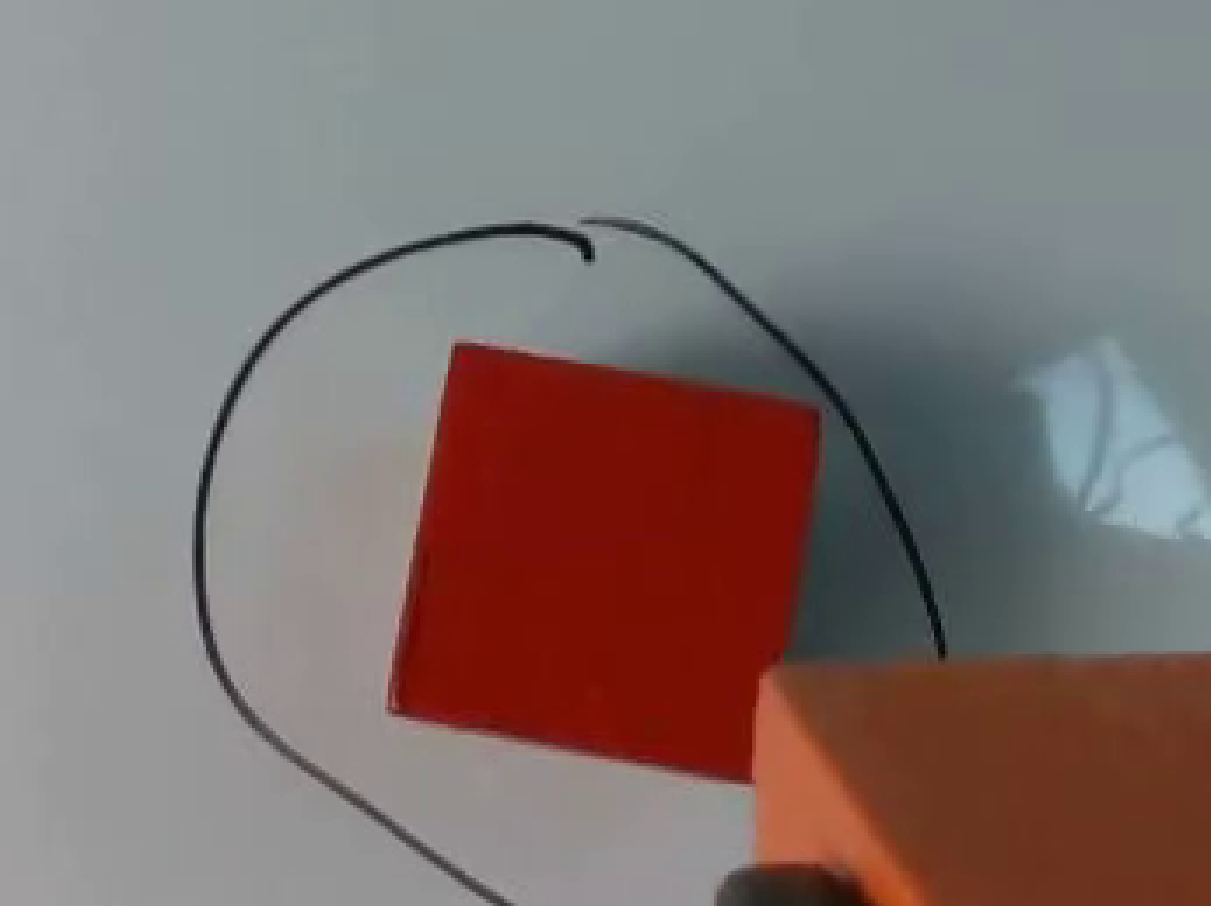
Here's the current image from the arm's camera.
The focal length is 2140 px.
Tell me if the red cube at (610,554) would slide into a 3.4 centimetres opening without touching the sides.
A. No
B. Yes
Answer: A.
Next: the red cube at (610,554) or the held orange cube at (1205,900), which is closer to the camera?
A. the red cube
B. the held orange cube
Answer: B.
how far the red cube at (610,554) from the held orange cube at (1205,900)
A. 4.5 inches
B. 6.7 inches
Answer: B.
